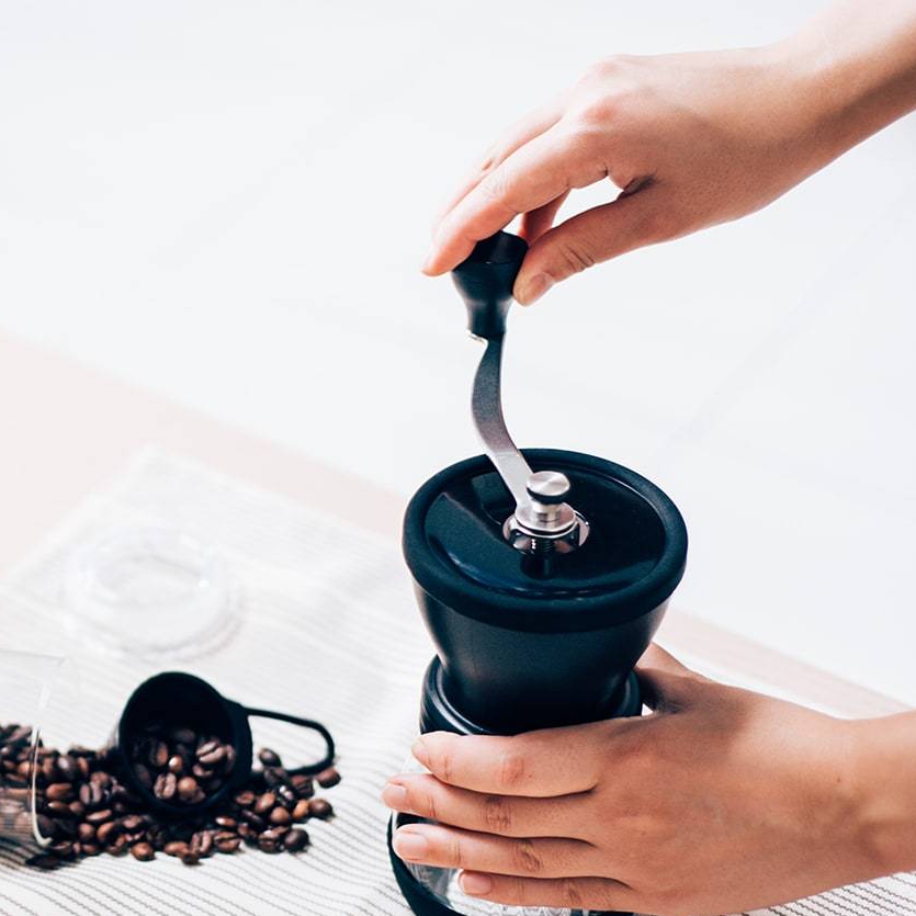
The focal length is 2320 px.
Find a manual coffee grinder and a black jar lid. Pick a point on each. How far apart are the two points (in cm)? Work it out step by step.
Manual coffee grinder: pixel (528, 611), depth ~ 71.6 cm
Black jar lid: pixel (545, 579), depth ~ 73.2 cm
Difference across the image ~ 1.1 cm
Depth difference = 73.2 - 71.6 = 1.6 cm
Distance = sqrt(difference across the image**2 + depth difference**2) = sqrt(1.1**2 + 1.6**2) = 1.9 cm
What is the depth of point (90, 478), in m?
1.070
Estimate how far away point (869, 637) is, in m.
1.083
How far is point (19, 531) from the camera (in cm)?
103.5
